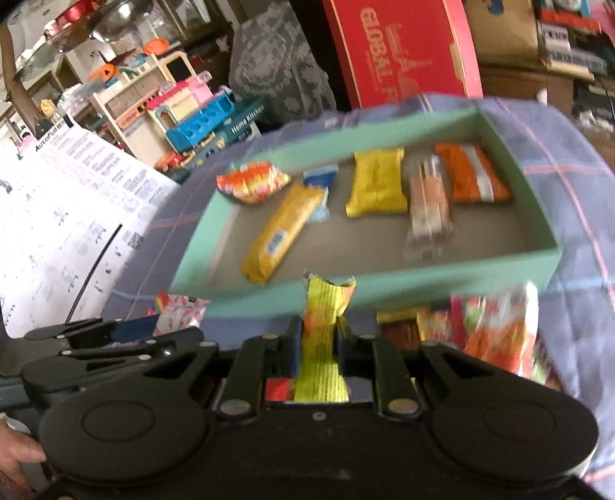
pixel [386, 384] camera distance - 6.4 centimeters
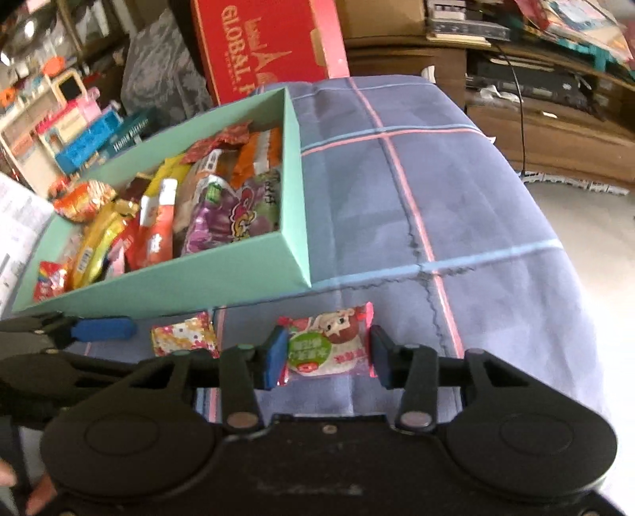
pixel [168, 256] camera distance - 22.2 centimeters
